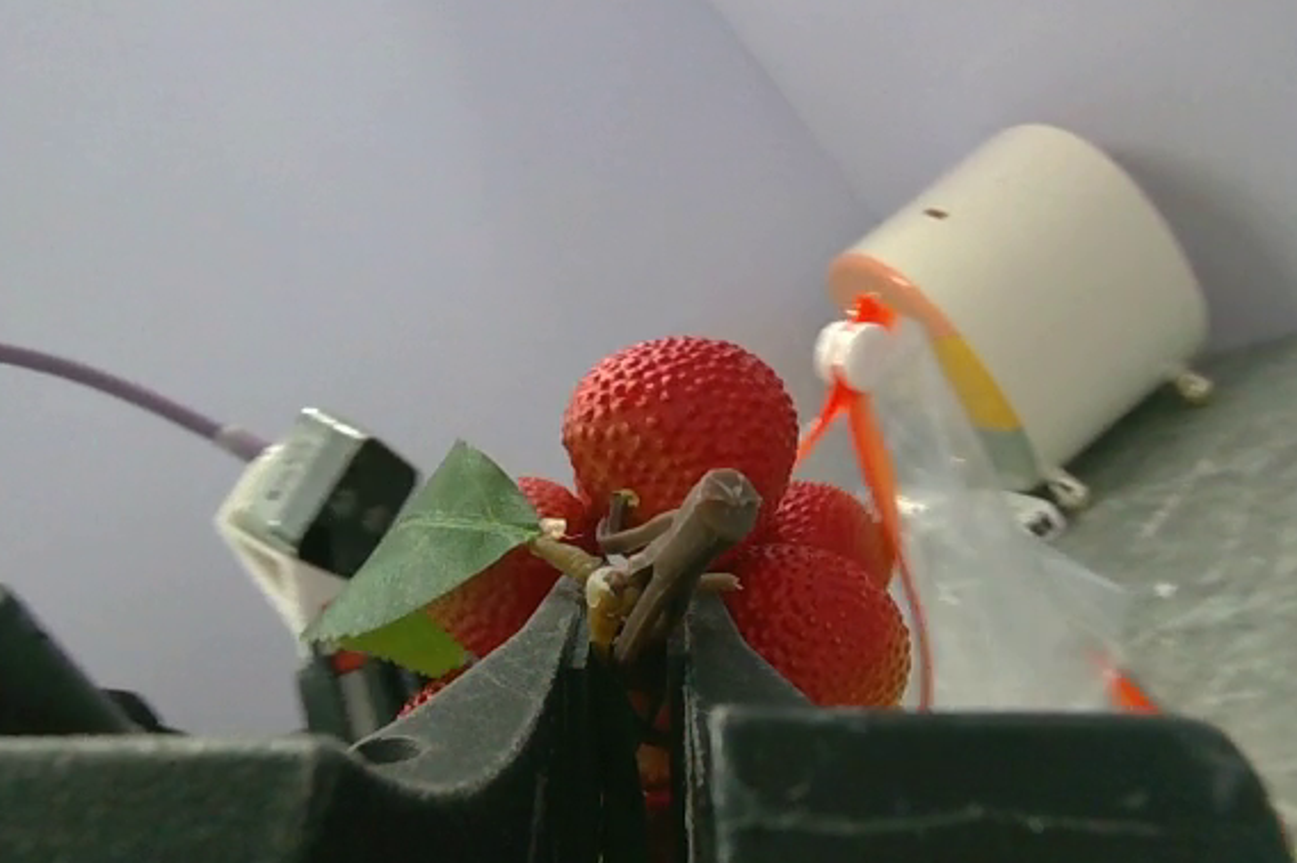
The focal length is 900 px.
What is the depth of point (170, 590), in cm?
66.4
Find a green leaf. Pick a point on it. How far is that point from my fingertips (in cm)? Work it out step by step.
Where the fingertips would meet: at (662, 581), depth ≈ 14.9 cm
Green leaf: at (469, 514), depth ≈ 13.6 cm
Forward = object depth - fingertip depth = 13.6 - 14.9 = -1.3 cm
Right of the fingertips ≈ -2.9 cm
Down from the fingertips ≈ -1.2 cm
Total distance = √(forward² + right² + down²) = √((-1.3)² + (-2.9)² + (-1.2)²) = 3.4 cm
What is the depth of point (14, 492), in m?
0.63
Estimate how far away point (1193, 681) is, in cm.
45.9
